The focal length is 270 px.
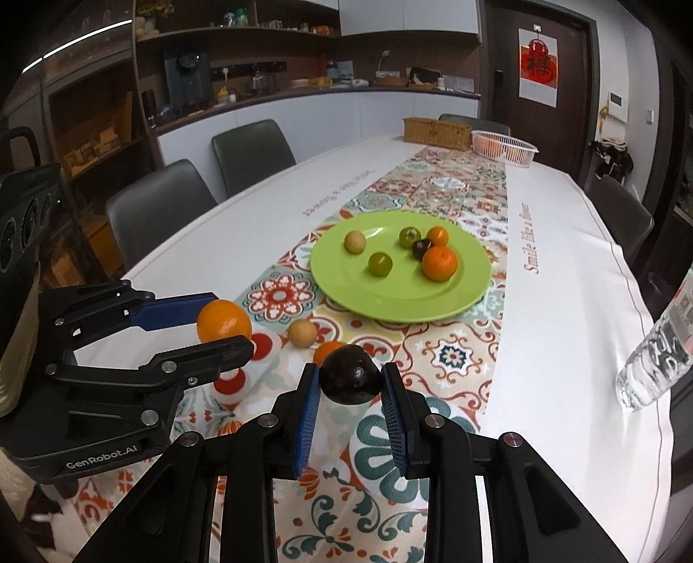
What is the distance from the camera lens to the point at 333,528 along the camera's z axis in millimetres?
131

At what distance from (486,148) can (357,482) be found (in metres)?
0.969

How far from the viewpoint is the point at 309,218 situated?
1.442 ft

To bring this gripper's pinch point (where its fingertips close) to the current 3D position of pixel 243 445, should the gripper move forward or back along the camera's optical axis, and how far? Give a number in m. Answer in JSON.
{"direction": "back", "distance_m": 0.067}

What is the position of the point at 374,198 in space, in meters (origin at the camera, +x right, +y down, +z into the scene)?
(0.045, -0.188, 0.480)

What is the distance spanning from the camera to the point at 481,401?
7.57 inches

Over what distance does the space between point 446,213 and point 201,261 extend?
0.416m

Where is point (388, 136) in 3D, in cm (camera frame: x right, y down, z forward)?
(16.1, -69.6, 99.3)

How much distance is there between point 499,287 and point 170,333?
1.319 ft

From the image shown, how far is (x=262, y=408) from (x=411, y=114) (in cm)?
202.6

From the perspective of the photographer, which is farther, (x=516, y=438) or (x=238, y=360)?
(x=238, y=360)

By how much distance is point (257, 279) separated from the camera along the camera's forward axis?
32.7cm

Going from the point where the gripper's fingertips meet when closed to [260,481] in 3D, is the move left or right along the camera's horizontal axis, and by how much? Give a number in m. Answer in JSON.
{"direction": "left", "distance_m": 0.023}

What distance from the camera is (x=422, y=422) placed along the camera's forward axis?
0.075 meters

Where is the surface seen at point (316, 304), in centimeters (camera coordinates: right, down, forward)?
(-3.7, 0.6, 28.8)

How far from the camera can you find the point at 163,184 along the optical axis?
0.669 meters

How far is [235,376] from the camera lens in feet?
0.740

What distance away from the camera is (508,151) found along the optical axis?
0.679 metres

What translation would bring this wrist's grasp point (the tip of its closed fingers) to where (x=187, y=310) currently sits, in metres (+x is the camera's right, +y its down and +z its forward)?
(-0.099, -0.029, 0.009)

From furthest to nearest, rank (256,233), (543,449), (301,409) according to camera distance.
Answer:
(256,233) > (543,449) > (301,409)

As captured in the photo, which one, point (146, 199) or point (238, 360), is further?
point (146, 199)

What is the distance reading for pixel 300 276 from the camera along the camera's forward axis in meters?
0.325

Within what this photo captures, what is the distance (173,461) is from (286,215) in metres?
0.453

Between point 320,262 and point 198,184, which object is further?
point 198,184

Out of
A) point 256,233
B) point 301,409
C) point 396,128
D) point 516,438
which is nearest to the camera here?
point 516,438

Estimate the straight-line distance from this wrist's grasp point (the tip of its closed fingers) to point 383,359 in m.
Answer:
0.107

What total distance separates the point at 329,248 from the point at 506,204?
0.398 metres
